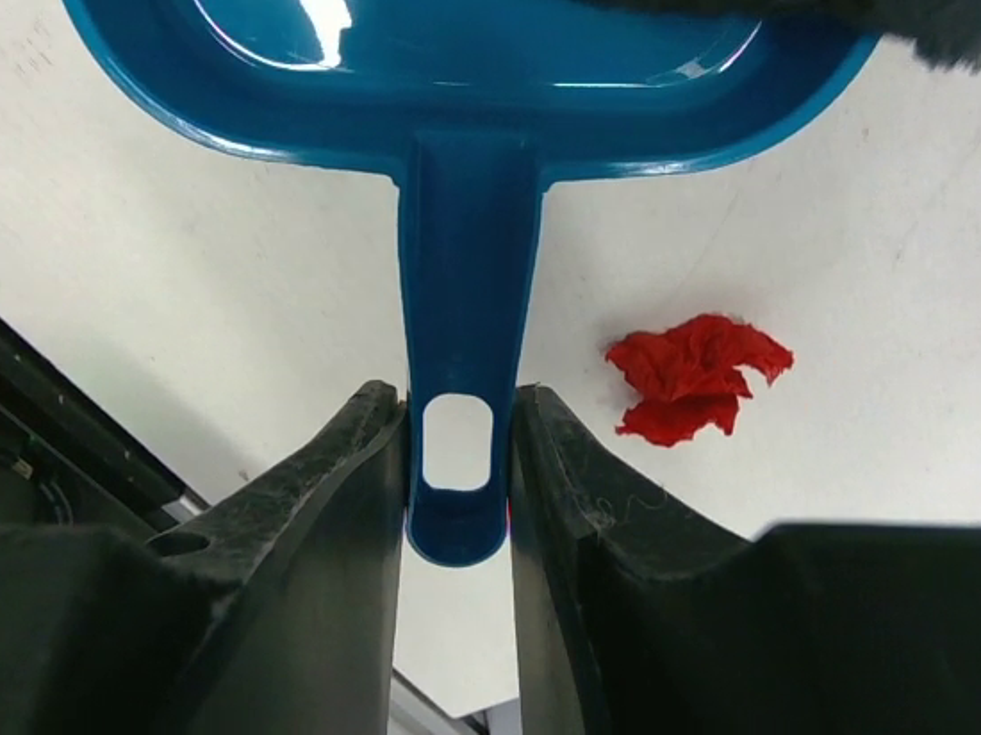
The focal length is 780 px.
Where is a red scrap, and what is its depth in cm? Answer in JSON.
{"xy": [678, 364], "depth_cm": 22.6}
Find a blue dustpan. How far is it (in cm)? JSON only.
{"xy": [300, 13], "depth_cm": 12.3}
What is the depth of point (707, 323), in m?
0.231
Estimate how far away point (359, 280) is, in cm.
21.3
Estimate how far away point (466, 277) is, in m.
0.118
